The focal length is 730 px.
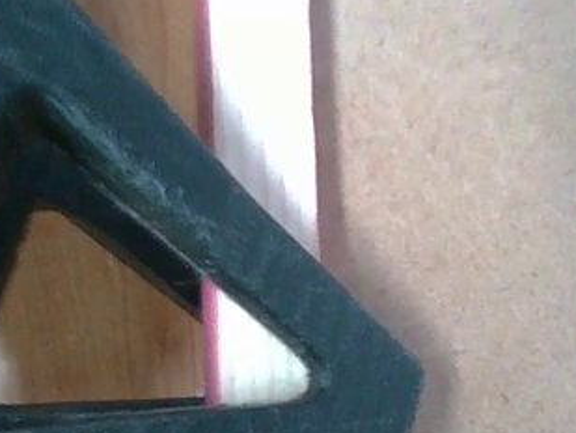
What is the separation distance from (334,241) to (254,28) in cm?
7.4

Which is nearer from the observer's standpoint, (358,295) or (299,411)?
(299,411)

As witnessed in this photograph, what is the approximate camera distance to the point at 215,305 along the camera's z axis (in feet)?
0.328

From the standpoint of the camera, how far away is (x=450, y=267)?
183mm

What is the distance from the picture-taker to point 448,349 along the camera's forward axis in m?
0.182

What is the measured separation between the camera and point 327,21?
0.620 feet

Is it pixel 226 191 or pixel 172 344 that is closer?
pixel 226 191

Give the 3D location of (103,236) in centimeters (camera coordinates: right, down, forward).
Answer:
(-3.1, 0.3, 12.0)

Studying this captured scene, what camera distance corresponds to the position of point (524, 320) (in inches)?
7.17

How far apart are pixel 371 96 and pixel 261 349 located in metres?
0.105

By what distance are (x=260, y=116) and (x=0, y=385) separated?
0.111 metres

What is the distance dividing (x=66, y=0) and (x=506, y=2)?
0.141m

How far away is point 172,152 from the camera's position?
8.1cm

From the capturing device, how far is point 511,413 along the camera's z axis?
0.592 feet

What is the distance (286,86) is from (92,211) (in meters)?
0.038

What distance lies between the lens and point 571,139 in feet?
0.609

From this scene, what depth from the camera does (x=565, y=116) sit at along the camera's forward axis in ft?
0.611

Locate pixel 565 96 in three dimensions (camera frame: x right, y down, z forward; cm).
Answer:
(6.8, -2.9, 18.7)

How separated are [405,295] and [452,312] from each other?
0.012 meters

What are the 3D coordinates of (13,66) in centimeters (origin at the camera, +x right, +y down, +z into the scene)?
(-2.7, -1.4, 7.1)

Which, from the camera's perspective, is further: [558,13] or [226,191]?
[558,13]
